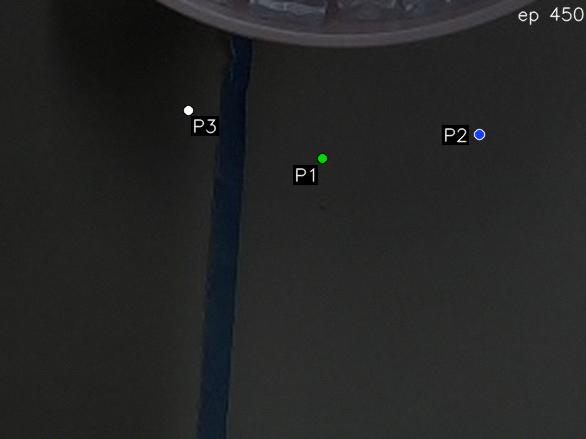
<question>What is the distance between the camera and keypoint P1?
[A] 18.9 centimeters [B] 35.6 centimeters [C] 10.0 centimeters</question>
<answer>[B]</answer>
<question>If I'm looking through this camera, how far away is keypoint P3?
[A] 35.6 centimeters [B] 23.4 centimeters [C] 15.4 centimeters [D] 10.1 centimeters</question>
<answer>[A]</answer>
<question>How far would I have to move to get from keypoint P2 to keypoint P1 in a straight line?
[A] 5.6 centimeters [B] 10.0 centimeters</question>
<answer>[A]</answer>
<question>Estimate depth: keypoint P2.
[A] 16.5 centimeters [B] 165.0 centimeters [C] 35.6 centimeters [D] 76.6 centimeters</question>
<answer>[C]</answer>
